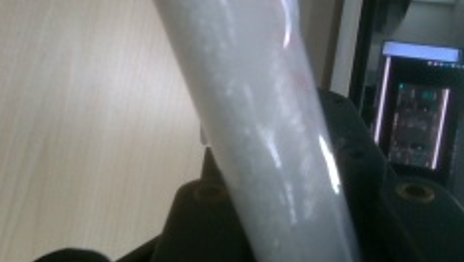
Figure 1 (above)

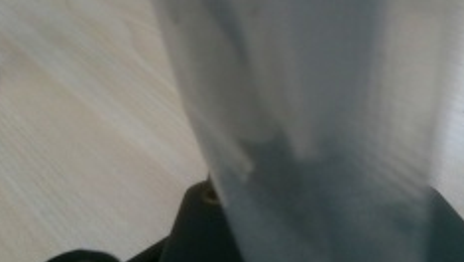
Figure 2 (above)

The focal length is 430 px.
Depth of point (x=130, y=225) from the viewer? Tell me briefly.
About 170 mm from the camera.

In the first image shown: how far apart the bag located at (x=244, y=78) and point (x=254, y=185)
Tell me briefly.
Estimated: 16 mm.

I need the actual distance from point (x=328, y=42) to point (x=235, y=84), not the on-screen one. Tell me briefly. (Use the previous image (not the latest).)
roughly 1713 mm

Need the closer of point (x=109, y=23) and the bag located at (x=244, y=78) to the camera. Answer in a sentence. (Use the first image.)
I'd say the bag located at (x=244, y=78).

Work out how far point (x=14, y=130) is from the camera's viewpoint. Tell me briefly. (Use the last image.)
Somewhere near 211 mm.

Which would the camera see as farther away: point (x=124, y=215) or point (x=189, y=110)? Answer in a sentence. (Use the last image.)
The farther one is point (x=189, y=110).

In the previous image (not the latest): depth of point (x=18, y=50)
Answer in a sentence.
The depth is 215 mm.

